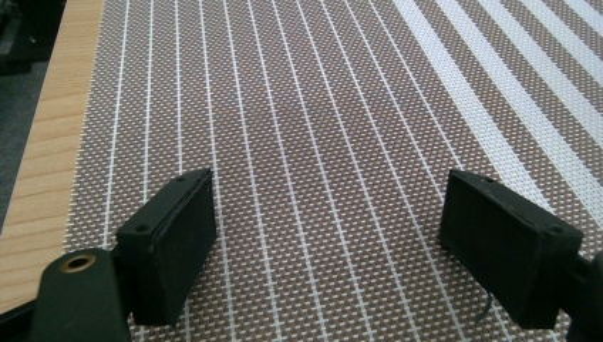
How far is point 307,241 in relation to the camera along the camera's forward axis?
3.97 inches

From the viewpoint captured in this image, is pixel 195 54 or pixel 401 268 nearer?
pixel 401 268

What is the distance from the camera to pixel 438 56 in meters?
0.144

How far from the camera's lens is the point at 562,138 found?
0.396 feet

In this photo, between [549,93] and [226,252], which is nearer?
[226,252]

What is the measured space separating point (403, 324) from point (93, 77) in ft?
0.519

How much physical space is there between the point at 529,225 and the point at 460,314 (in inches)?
1.68

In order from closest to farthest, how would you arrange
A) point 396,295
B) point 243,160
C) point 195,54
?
point 396,295
point 243,160
point 195,54

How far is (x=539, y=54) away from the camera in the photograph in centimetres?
14.4

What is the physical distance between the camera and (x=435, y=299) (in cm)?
9.2

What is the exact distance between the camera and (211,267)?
0.097 m

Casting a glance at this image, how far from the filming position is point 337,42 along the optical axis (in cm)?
14.9

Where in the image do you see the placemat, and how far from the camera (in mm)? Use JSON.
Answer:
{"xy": [320, 121], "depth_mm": 125}

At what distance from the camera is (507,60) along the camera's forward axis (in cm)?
14.2

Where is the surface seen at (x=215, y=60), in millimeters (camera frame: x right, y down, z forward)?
(-40, -51, 143)

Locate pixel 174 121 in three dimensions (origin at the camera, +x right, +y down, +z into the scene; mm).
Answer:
(-51, -20, 125)

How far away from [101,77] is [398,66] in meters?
0.134

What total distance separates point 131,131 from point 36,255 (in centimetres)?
5.2
